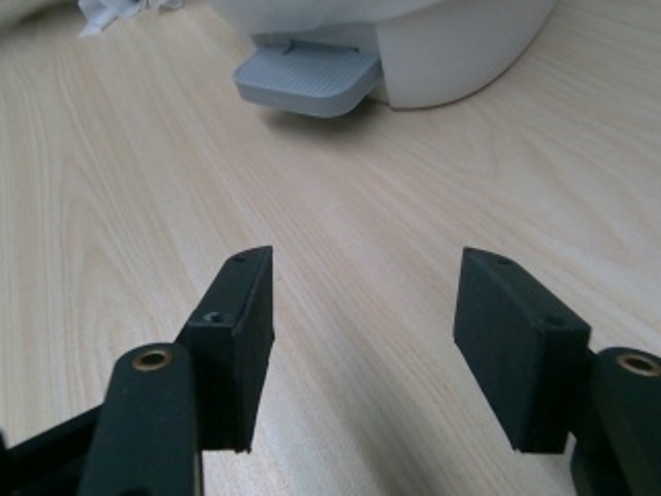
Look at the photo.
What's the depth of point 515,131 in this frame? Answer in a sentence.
The distance from the camera to point 515,131 comes out to 19.7 cm.
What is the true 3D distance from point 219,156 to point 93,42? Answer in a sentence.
Between point 219,156 and point 93,42, the distance is 21.3 cm.
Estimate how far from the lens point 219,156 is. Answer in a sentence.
The distance from the camera to point 219,156 comes out to 22.9 cm.
